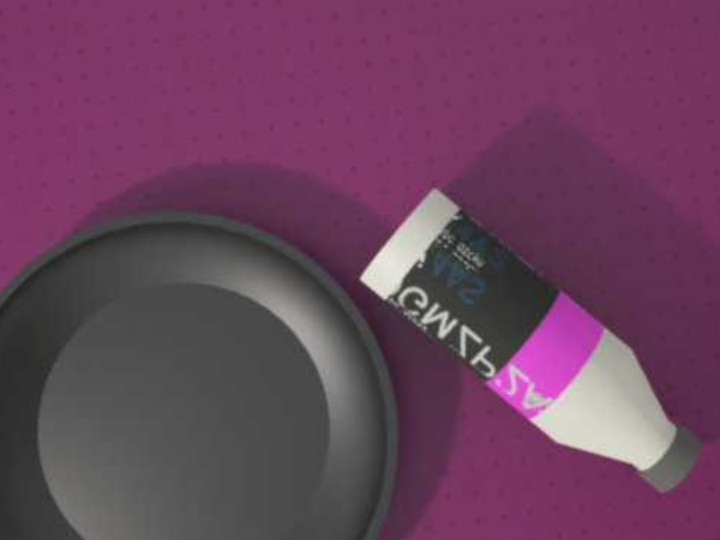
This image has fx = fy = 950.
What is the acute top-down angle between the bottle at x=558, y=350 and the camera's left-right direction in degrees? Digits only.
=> 40
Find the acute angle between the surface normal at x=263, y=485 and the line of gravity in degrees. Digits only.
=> 0
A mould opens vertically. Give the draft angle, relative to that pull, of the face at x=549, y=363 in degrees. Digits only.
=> 88
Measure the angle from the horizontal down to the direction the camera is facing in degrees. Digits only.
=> 85
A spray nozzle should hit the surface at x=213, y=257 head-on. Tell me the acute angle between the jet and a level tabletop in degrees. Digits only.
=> 59
